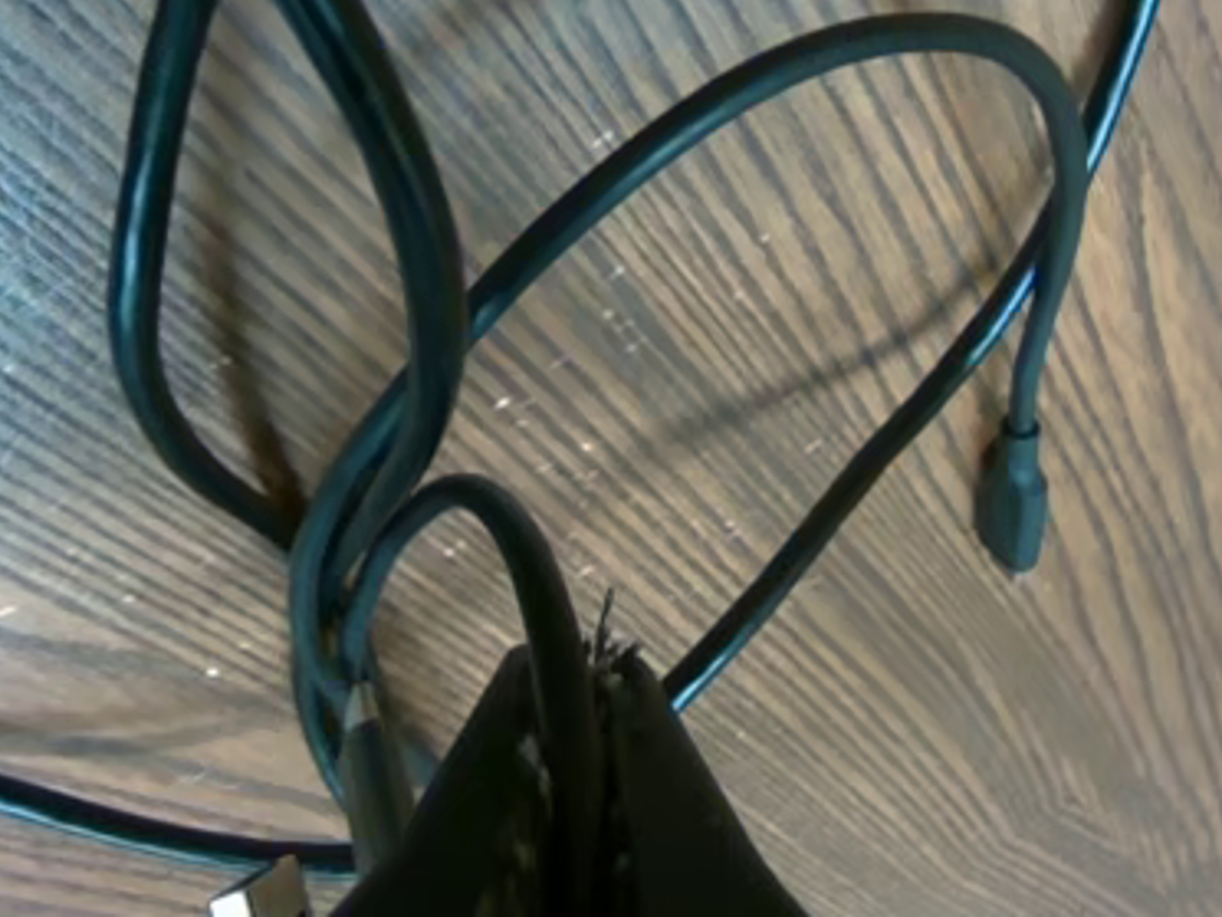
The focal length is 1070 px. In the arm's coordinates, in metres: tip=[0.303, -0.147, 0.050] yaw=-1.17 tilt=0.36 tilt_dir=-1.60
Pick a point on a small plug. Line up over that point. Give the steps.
Small plug: at (1016, 488)
Where the gripper would land: (443, 348)
Offset right in the image ≈ 0.104 m
Offset up in the image ≈ -0.053 m
Image right, in the arm's axes = (cos(yaw), sin(yaw)) = (cos(-1.17), sin(-1.17)) = (0.390, -0.921)
Image up, in the arm's axes = (-sin(yaw), cos(yaw)) = (0.921, 0.390)
Move = offset right × image right + offset up × image up = 0.104 × (0.390, -0.921) + (-0.053) × (0.921, 0.390) = (-0.008, -0.116) m
Target = tip + move = (0.303, -0.147) + (-0.008, -0.116) = (0.295, -0.263) m
Distance to move = √((-0.008)² + (-0.116)²) = 0.116 m
Lined up to begin with (within 0.02 m)? 0.116 ≥ 0.02, so no
